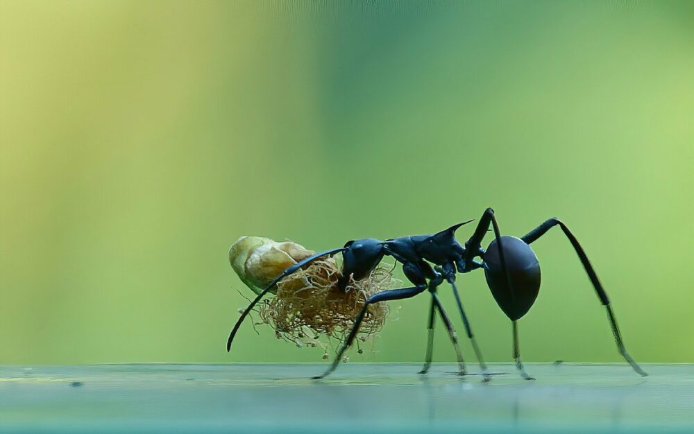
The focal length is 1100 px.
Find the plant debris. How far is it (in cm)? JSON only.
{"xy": [309, 293], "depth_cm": 5.1}
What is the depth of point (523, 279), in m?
0.046
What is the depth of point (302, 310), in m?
0.051
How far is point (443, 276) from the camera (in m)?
0.050
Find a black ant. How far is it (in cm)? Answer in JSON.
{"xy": [445, 260], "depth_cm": 4.9}
